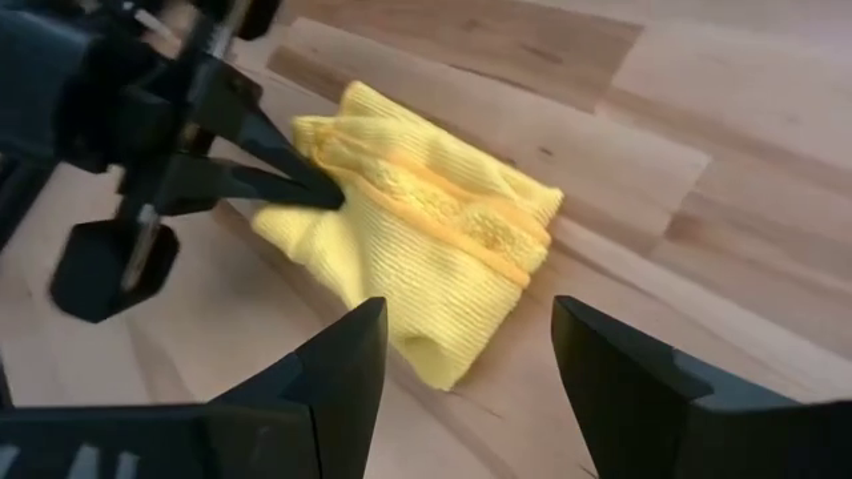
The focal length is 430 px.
Question: Moving forward 20 centimeters along where it's aimed, does the hand stay short of the towel at (426, 228)?
Answer: no

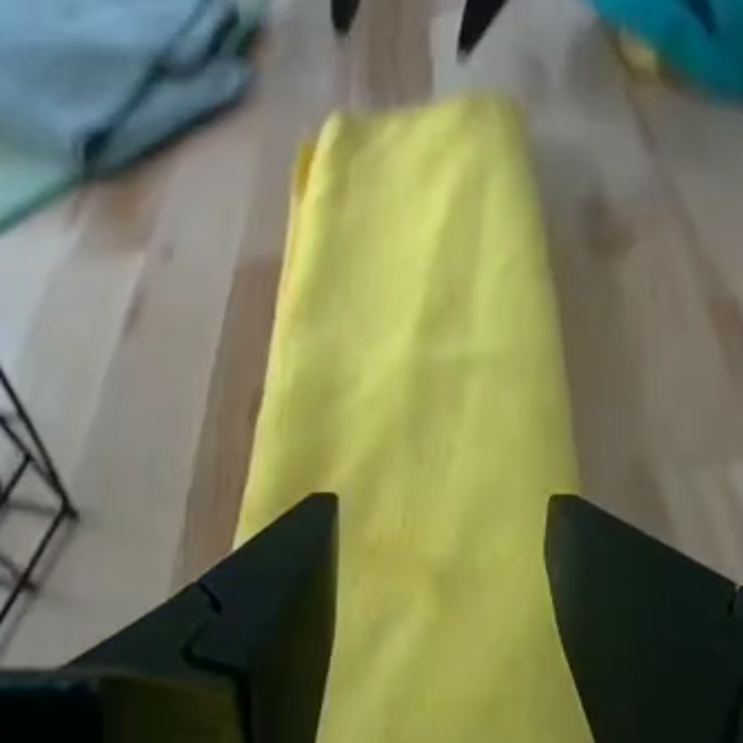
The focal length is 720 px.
Question: Moving forward 20 centimeters along where it's aimed, does the hand stay short of the towel at (418, 333)?
Answer: no

